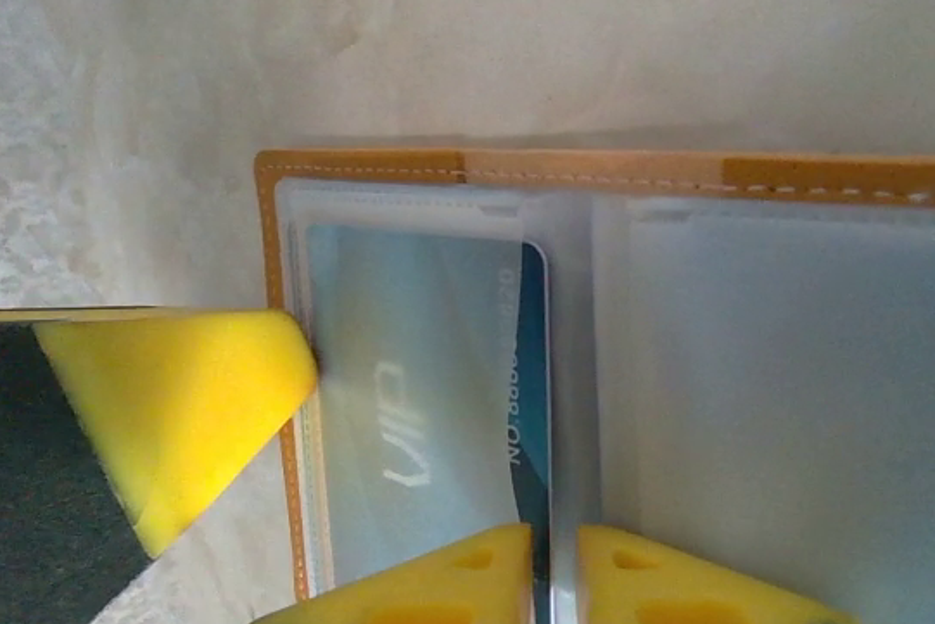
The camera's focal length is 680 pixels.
Query: How much left-right adjustment before the fingers are lined up with the card holder at (830, 363)? Answer in cm.
Result: right: 2.8 cm
Query: Point the gripper at the card holder at (830, 363): going by the camera picture, up or down?
Result: up
